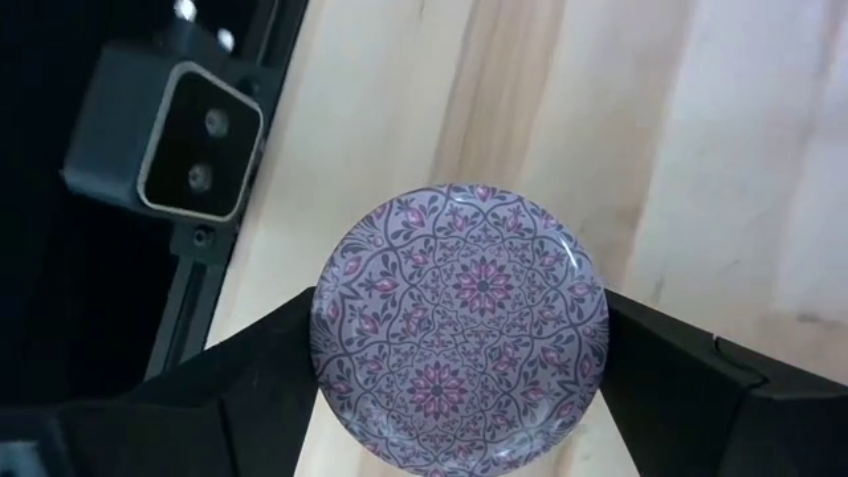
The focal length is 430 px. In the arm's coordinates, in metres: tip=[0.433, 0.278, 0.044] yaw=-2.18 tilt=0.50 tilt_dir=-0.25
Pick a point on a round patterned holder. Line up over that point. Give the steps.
Round patterned holder: at (460, 317)
Where the gripper would land: (463, 310)
Offset right in the picture ≈ 0.002 m
Offset up in the picture ≈ 0.000 m
Picture right, in the arm's axes = (cos(yaw), sin(yaw)) = (cos(-2.18), sin(-2.18)) = (-0.572, -0.820)
Picture up, in the arm's axes = (-sin(yaw), cos(yaw)) = (0.820, -0.572)
Move = offset right * picture right + offset up * picture up = 0.002 * (-0.572, -0.820) + 0.000 * (0.820, -0.572) = (-0.001, -0.002) m
New position = tip + move = (0.433, 0.278) + (-0.001, -0.002) = (0.432, 0.276) m
Distance to move = sqrt((-0.001)^2 + (-0.002)^2) = 0.002 m
Already lined up (within 0.02 m)? 0.002 < 0.02, so yes
